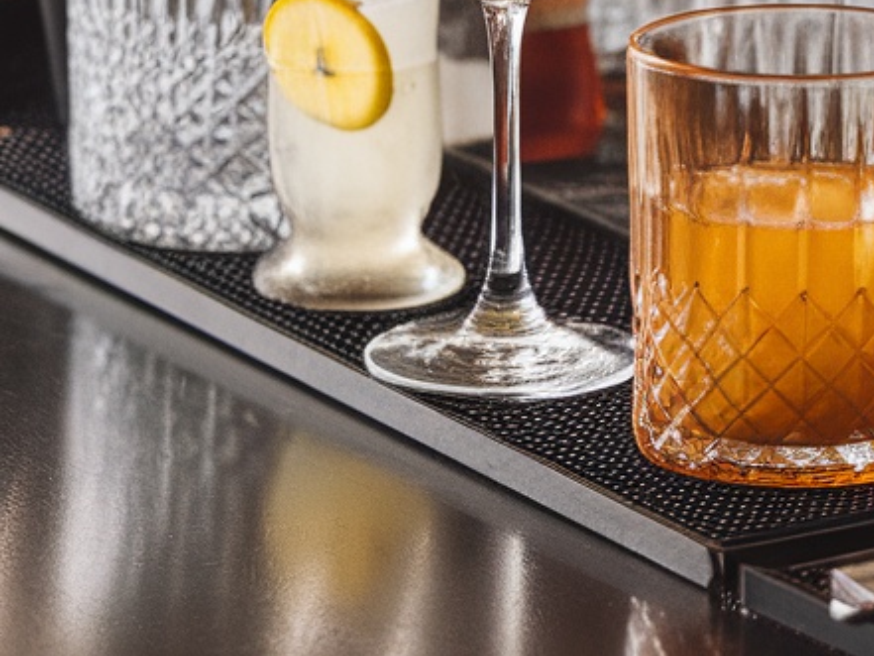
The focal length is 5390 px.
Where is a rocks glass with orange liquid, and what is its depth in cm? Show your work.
Position in the image: (793, 238)
Opposite edges: (789, 484), (793, 4)
Span in the image = √((793 - 789)² + (484 - 4)²) = 480 px
Physical span ≈ 10.3 cm
Depth = focal length · physical span / span in the image = 5390 · 10.3 / 480 = 115.7 cm
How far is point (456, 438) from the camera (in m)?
1.198
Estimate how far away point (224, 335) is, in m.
1.280
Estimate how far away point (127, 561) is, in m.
1.145
